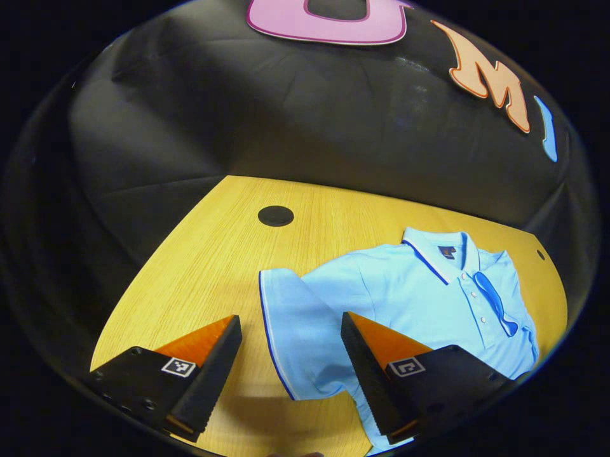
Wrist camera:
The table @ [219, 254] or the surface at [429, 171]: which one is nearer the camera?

table @ [219, 254]

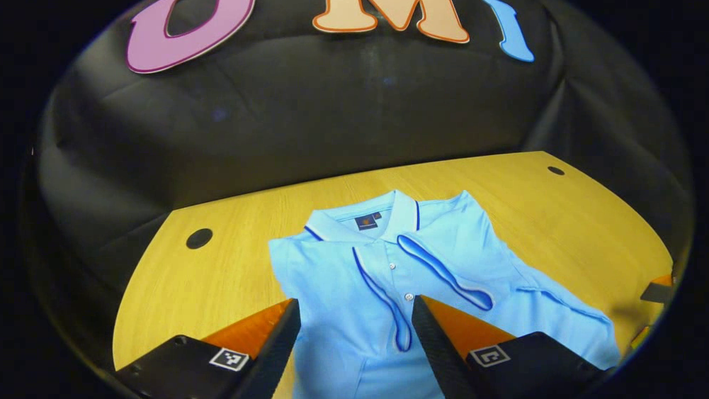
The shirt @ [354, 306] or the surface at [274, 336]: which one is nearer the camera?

surface at [274, 336]

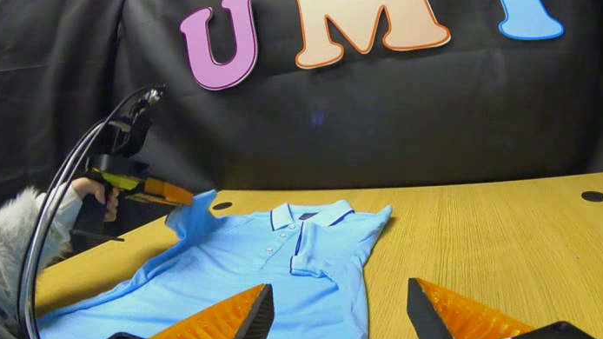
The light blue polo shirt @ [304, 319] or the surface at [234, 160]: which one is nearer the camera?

light blue polo shirt @ [304, 319]

